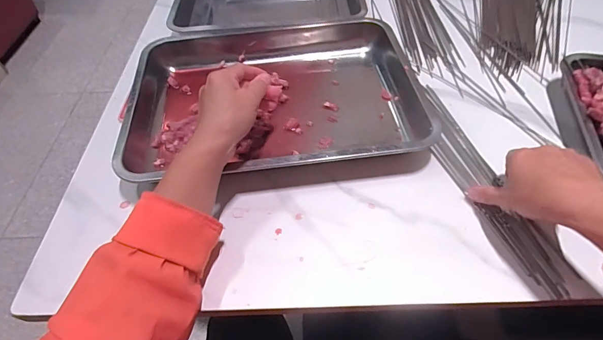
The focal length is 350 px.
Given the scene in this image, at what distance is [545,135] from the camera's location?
18.66 inches

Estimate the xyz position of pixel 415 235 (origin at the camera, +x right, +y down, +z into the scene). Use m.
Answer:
(0.126, 0.073, 0.391)

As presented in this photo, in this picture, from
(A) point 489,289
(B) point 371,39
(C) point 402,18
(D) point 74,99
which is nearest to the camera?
(A) point 489,289

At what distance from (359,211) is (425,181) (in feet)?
0.309

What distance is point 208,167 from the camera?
35.0cm

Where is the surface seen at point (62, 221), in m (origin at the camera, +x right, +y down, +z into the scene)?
(-0.275, 0.060, 0.408)

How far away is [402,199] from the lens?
1.378 ft

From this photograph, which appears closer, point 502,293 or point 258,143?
point 502,293

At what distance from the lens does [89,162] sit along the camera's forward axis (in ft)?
1.547

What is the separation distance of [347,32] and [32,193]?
1314 mm

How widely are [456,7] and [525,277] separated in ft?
1.793

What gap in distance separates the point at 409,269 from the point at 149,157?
1.123 ft

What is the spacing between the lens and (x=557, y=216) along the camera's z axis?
29.8cm

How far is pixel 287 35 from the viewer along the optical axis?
1.915 feet

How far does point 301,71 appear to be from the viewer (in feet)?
1.915

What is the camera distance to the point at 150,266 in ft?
0.974

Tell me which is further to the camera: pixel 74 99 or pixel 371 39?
pixel 74 99

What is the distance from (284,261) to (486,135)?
31.7cm

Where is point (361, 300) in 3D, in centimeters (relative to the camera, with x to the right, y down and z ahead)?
(5.9, 13.0, 35.2)

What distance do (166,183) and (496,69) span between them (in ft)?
1.711

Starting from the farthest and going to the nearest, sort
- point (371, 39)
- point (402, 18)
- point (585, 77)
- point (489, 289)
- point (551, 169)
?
point (402, 18), point (371, 39), point (585, 77), point (489, 289), point (551, 169)

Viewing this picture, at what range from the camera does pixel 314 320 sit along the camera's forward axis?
1.049 m

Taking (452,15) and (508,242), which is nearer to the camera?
(508,242)
